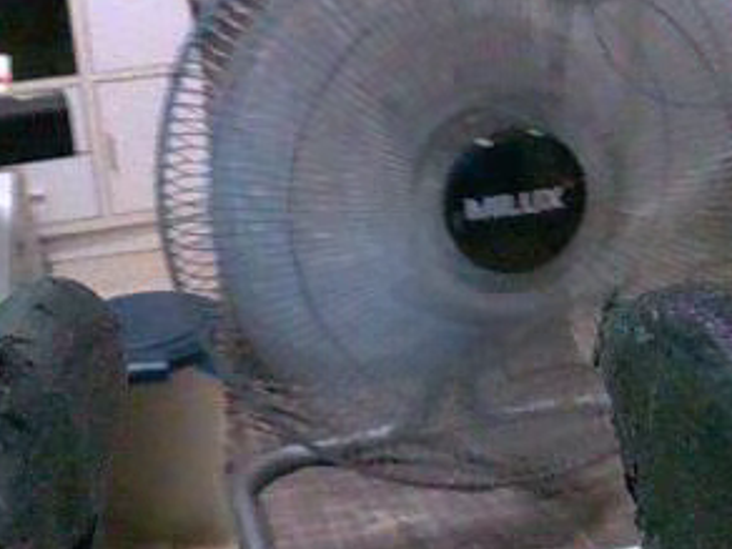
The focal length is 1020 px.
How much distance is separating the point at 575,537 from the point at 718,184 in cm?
27.0

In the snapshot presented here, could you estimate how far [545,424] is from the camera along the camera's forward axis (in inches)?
29.91

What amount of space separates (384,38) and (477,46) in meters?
0.058

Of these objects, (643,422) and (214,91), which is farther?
(214,91)

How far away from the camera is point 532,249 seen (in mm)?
651

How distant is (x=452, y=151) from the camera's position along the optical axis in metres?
0.632

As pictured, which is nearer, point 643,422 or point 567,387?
point 643,422

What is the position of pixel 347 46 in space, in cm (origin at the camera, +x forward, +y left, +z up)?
(62.1, 1.2, 14.0)

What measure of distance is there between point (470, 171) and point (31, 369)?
55.6cm

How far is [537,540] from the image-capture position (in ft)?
2.456

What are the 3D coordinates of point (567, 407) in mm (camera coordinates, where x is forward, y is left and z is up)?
(752, -145, -97)

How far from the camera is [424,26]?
61.3 cm

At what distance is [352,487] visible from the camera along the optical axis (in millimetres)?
802

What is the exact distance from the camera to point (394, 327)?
71.6cm

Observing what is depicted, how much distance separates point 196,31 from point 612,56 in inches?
10.06

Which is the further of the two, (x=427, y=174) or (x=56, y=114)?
(x=56, y=114)

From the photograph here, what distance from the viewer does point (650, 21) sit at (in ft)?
2.068

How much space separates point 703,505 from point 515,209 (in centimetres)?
56.0

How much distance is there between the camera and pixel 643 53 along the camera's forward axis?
2.085ft

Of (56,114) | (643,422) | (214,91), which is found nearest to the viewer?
(643,422)

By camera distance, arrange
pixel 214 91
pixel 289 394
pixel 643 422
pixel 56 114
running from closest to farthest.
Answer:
pixel 643 422 → pixel 214 91 → pixel 289 394 → pixel 56 114

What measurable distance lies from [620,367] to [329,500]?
0.715 m

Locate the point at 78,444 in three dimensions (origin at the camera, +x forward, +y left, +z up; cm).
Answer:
(8.8, 2.5, -1.5)
